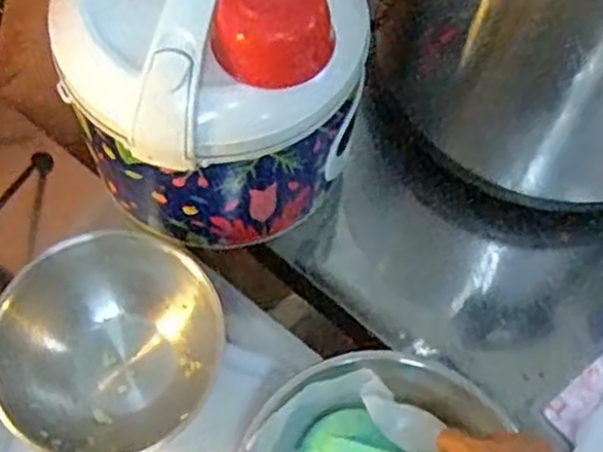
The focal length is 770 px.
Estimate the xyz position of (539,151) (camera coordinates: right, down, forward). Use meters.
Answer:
(0.250, -0.077, 0.823)

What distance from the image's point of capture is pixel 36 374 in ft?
2.115

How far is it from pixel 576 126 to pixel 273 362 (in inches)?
15.39

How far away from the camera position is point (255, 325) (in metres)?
0.727

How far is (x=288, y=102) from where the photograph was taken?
647 mm

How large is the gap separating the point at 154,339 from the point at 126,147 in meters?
0.198

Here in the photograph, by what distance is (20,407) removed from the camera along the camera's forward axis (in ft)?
2.062

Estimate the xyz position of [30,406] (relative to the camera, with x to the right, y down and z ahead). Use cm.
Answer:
(-23.0, 15.3, 63.5)

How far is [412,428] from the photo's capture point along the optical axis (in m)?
0.618

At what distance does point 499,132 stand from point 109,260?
1.429 feet

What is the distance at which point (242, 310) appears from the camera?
729mm

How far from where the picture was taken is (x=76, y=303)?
25.76 inches

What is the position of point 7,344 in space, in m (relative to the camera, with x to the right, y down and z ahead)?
(-0.244, 0.099, 0.625)

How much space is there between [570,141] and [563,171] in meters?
0.034

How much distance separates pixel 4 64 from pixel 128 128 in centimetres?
31.6

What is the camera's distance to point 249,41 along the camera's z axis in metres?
0.551

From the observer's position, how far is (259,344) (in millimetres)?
719
